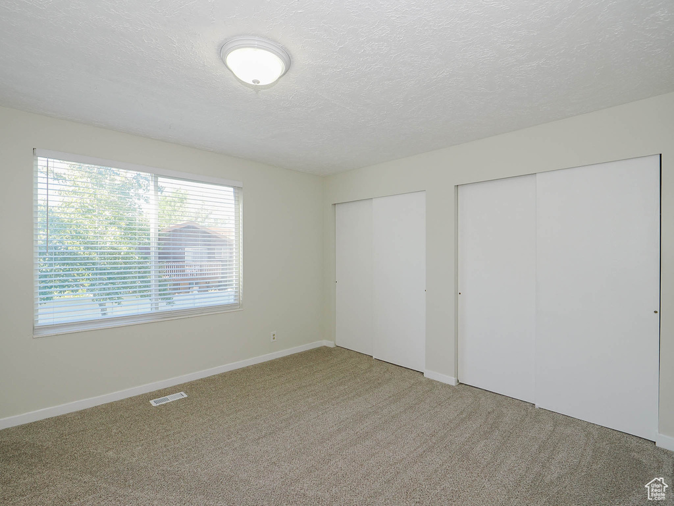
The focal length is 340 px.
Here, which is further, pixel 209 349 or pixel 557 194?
pixel 209 349

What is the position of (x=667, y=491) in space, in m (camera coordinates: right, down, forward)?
(1.98, 1.43, 2.02)

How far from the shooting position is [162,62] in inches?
81.5

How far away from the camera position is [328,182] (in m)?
5.19

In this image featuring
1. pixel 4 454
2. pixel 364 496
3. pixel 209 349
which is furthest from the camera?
pixel 209 349

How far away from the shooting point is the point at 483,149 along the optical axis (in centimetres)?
345

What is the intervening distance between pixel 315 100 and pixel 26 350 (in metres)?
3.15

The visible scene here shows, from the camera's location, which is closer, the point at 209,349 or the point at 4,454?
the point at 4,454

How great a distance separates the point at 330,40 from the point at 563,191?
2406 millimetres

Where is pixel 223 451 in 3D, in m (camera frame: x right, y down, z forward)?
(-0.82, 1.44, 2.44)

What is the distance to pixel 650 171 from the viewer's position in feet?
8.43

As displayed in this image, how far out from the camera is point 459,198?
3736 millimetres

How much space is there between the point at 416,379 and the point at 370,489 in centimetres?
193

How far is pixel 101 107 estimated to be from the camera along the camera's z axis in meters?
2.73

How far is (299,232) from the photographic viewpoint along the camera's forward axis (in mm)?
4918

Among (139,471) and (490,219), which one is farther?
(490,219)

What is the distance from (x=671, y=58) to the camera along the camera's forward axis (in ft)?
6.67

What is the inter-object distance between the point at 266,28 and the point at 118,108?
171cm

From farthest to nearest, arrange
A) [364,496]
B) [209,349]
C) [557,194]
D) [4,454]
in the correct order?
[209,349], [557,194], [4,454], [364,496]

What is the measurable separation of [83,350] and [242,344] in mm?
1633

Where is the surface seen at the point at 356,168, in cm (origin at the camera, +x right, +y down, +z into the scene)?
(27, -118, 473)

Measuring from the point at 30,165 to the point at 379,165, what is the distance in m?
3.57

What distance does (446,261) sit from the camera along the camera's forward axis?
3.75 meters
